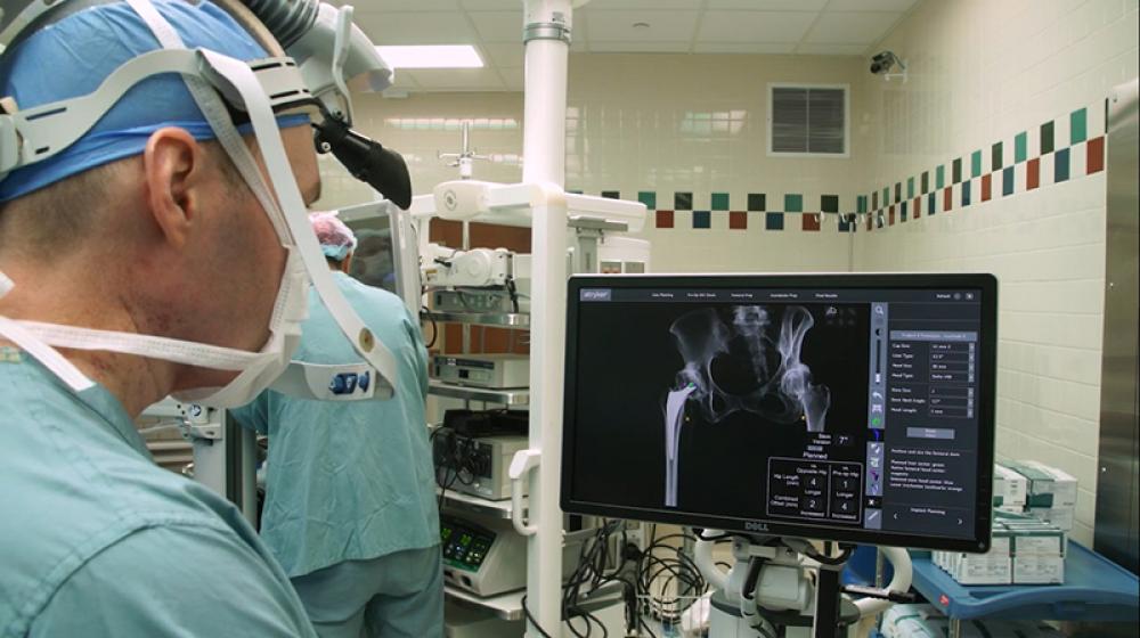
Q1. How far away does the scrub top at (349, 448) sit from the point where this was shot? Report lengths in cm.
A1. Depth: 213cm.

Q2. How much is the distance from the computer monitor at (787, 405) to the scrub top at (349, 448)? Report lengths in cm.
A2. About 109cm.

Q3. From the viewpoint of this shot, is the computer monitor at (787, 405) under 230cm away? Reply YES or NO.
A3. YES.

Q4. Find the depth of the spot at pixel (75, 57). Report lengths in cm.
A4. Its depth is about 100cm.

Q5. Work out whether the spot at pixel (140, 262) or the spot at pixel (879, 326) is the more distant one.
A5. The spot at pixel (879, 326) is further.

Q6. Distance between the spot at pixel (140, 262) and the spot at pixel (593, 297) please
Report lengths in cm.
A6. They're about 66cm apart.

